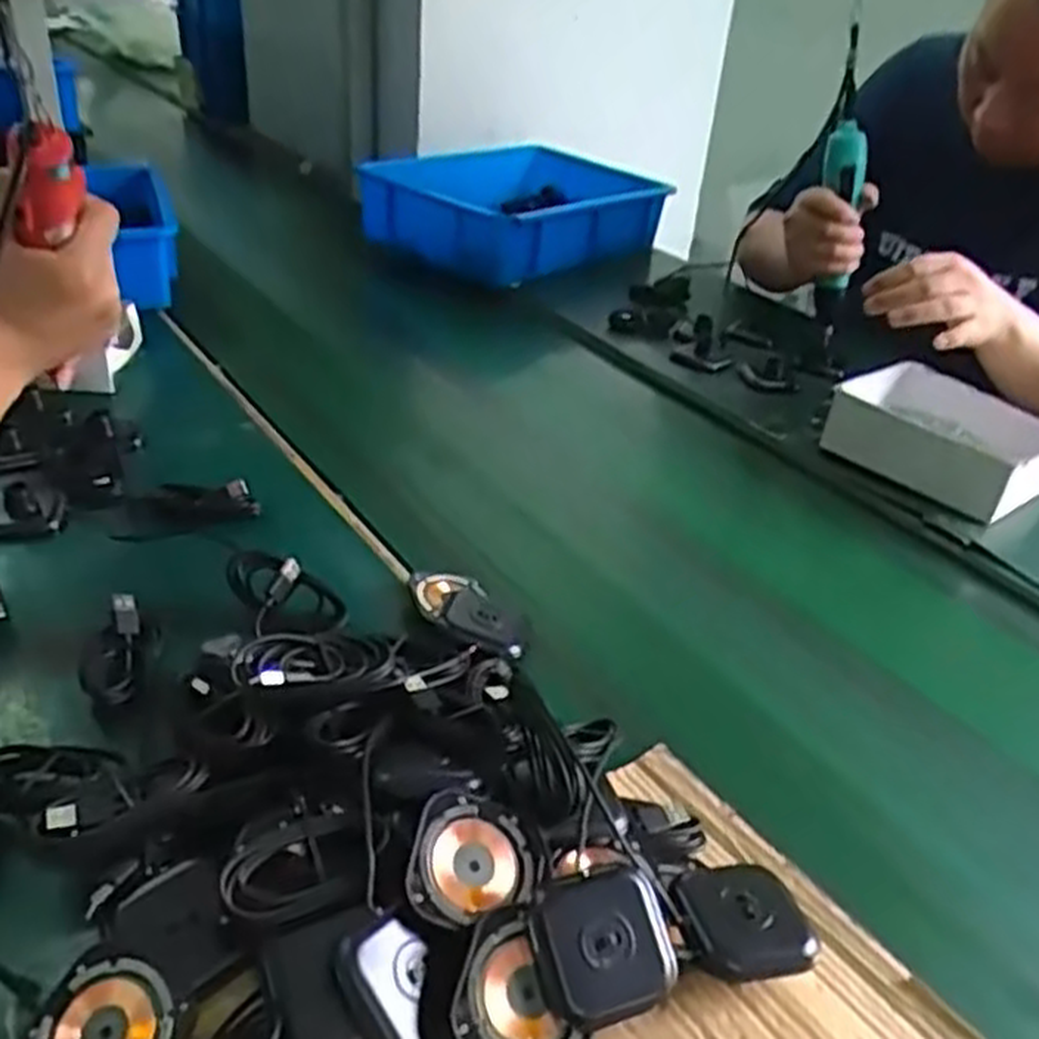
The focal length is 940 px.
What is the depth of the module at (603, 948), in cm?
39.9
